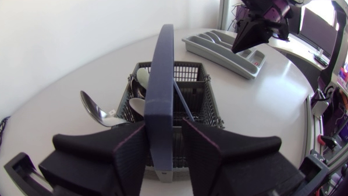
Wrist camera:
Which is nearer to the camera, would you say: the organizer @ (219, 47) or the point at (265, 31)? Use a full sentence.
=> The organizer @ (219, 47) and the point at (265, 31) differ in depth, and the closer of them is the point at (265, 31).
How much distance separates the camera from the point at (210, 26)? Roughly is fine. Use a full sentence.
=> The photo places the point at (210, 26) at a depth of 1.19 m.
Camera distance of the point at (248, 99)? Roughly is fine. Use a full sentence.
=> From the look of it, the point at (248, 99) is 0.37 m from the camera.
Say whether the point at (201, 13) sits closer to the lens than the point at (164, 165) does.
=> no
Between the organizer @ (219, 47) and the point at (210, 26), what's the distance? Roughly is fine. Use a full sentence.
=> A straight line from the organizer @ (219, 47) to the point at (210, 26) would be 0.86 m long.
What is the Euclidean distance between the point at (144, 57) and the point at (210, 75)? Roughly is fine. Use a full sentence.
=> The real-world distance between the point at (144, 57) and the point at (210, 75) is approximately 0.30 m.
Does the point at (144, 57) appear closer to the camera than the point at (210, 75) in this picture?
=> no
